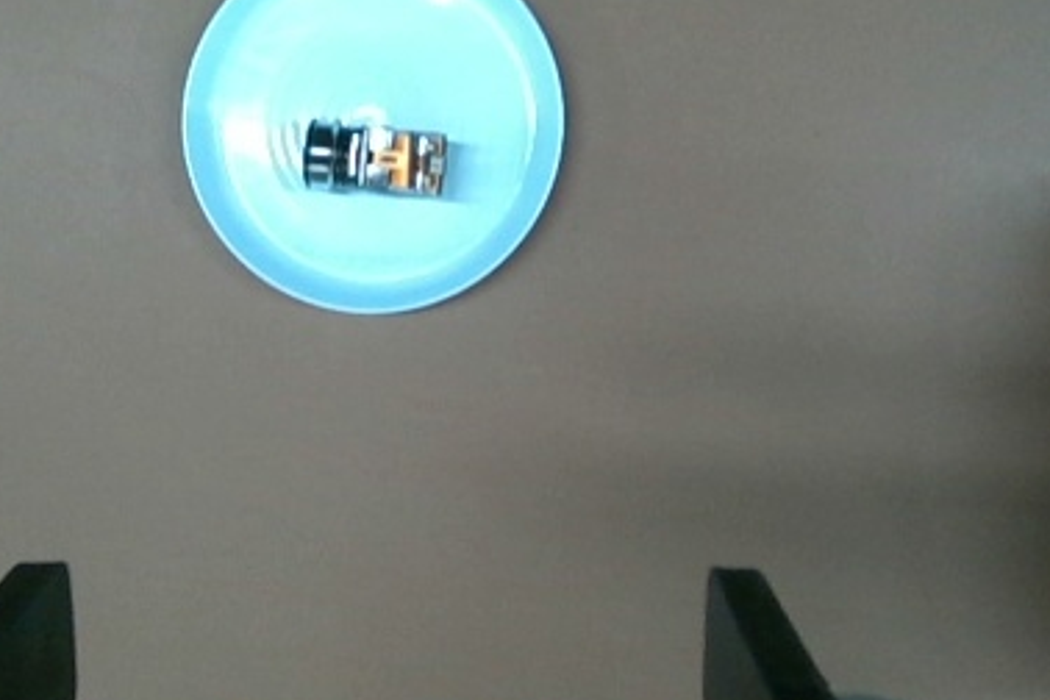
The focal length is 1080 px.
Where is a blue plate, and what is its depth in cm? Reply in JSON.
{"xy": [395, 29], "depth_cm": 53.5}
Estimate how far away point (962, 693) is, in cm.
52.6
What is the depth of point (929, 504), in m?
0.53
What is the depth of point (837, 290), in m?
0.53
